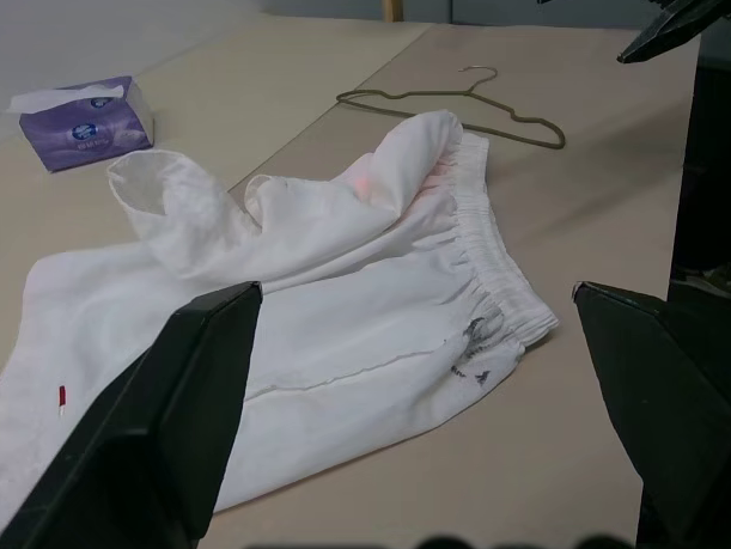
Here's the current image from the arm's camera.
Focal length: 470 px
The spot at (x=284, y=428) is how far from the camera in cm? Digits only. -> 25
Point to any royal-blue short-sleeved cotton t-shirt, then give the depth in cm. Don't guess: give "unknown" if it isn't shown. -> unknown
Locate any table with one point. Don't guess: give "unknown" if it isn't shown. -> (x=588, y=201)
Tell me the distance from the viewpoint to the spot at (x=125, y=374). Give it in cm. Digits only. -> 7
